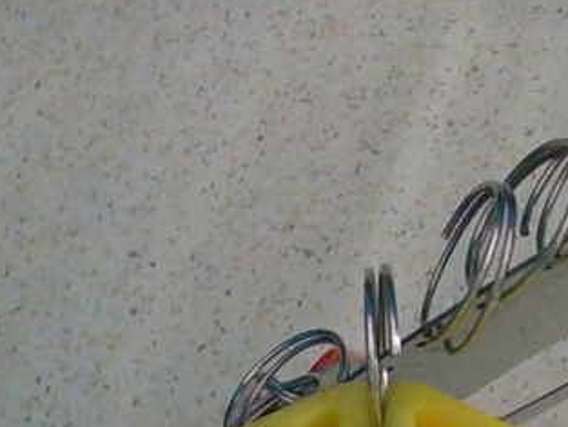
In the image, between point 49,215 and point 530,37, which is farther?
point 49,215

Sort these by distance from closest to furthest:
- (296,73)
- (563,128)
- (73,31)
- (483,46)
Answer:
(563,128), (483,46), (296,73), (73,31)

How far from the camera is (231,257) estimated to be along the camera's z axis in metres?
0.323

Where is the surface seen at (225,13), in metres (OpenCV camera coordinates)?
(-0.030, -0.104, 0.369)

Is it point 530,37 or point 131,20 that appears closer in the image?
point 530,37

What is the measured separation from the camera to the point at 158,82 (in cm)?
36.8

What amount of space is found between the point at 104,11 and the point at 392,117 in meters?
0.179

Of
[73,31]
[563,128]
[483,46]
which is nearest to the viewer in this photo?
[563,128]

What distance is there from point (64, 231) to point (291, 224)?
4.52 inches

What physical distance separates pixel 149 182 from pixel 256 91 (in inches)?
2.66

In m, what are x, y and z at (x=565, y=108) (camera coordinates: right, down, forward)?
(0.123, -0.046, 0.295)

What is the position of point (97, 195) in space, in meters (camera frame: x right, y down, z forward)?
(-0.090, -0.009, 0.357)

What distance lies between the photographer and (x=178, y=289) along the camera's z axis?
32.7 centimetres

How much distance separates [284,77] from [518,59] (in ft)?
0.369

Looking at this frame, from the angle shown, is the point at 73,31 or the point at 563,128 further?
the point at 73,31

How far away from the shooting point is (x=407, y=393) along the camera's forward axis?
0.286 ft

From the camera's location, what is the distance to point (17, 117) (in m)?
0.390

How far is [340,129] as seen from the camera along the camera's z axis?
326 mm

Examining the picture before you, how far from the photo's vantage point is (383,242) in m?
0.302

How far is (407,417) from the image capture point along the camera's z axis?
0.082 meters

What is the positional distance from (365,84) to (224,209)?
88 mm

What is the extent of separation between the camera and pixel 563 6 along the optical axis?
310mm

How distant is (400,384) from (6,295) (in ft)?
0.991
